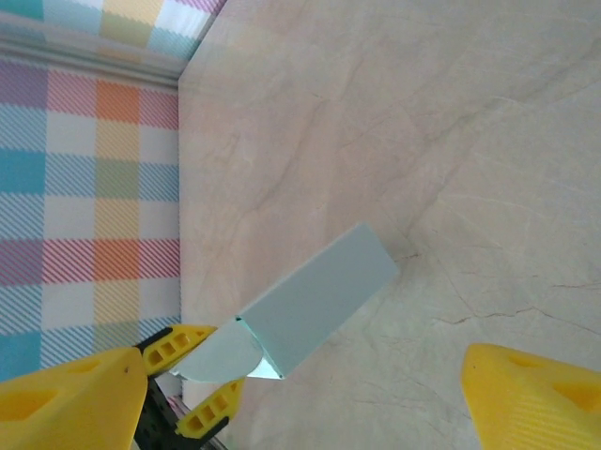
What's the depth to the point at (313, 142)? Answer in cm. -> 37.9cm.
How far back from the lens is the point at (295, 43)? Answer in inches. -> 16.2in.
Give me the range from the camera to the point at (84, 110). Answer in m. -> 0.780m.
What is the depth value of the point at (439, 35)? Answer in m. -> 0.253m.
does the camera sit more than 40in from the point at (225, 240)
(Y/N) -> N.
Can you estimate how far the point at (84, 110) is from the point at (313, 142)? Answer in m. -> 0.637m.
